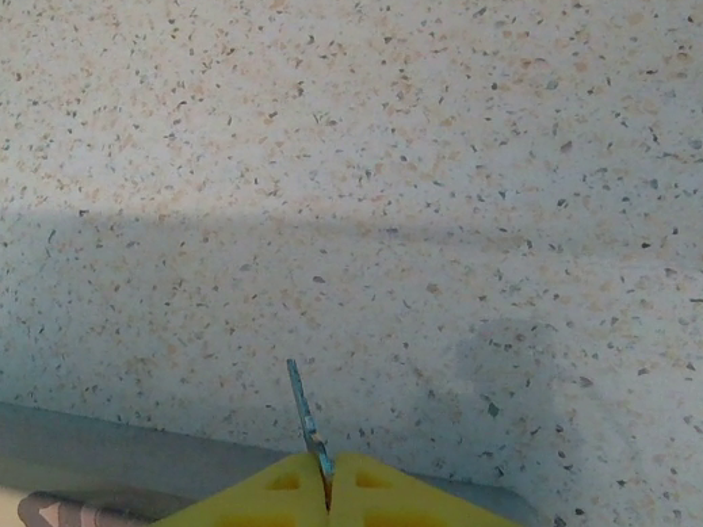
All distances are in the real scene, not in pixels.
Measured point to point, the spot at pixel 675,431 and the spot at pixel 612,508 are 1.1 in apart.
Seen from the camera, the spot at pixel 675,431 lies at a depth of 6.0 in.
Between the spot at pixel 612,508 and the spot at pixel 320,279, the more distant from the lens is the spot at pixel 320,279.
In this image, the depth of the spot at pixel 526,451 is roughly 6.3 in.
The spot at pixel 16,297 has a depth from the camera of 8.7 in.
